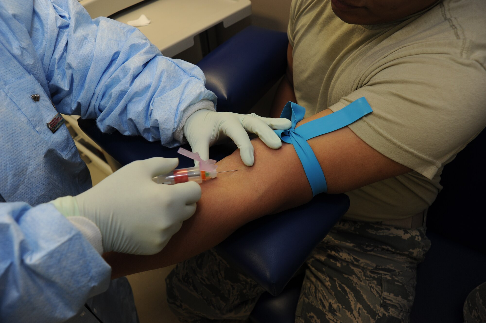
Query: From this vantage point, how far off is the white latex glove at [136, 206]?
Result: Its depth is about 15.6 inches.
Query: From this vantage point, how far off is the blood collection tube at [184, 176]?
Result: Its depth is about 17.9 inches.
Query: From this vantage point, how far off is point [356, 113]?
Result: Its depth is about 18.4 inches.
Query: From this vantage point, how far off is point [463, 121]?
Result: Its depth is about 16.7 inches.
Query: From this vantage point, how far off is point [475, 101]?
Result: Its depth is about 16.5 inches.
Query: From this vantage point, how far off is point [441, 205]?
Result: Its depth is about 25.6 inches.
